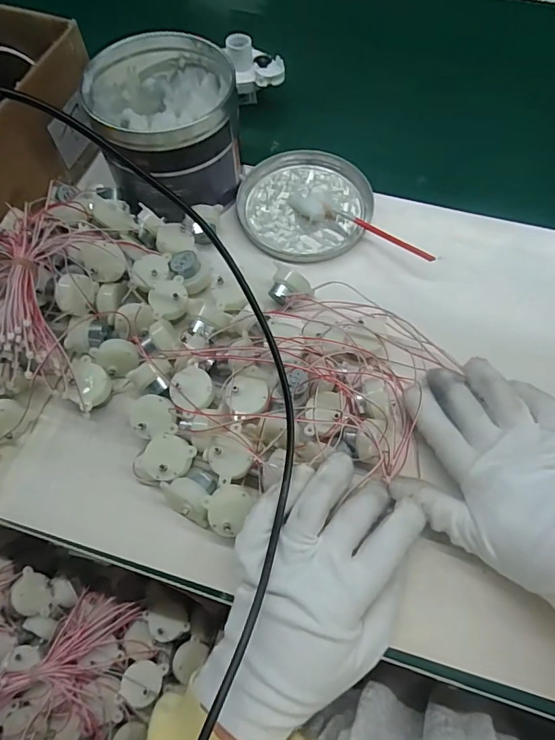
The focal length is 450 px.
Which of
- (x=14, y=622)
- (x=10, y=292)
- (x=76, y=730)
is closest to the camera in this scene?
(x=10, y=292)

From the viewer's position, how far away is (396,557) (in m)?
0.275

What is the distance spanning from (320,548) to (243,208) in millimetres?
320

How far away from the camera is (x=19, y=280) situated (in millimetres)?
321

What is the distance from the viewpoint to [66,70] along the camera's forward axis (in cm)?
39.0

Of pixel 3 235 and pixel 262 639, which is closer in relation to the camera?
pixel 262 639

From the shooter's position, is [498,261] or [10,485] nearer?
[10,485]

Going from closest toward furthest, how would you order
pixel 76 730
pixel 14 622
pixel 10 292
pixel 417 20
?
1. pixel 10 292
2. pixel 76 730
3. pixel 14 622
4. pixel 417 20

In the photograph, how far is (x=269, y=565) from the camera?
0.270 metres

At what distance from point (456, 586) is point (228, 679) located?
0.159 m

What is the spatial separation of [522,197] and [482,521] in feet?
2.357

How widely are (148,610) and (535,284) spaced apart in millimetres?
451

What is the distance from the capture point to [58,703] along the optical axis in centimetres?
35.5

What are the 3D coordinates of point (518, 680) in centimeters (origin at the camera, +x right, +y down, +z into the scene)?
(15.0, 19.2, 27.8)

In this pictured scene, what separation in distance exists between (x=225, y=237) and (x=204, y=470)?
218 millimetres

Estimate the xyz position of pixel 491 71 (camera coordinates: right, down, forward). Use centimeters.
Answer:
(30.9, -43.2, 64.8)

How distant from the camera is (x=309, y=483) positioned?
28.8cm

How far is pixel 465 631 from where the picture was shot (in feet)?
0.957

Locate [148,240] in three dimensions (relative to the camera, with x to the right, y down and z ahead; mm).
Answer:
(-116, -117, 404)

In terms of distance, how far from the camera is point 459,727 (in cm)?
30.6

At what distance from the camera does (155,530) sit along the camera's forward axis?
12.72 inches

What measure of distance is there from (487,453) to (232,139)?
0.324 meters

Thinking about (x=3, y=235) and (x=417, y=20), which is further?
(x=417, y=20)
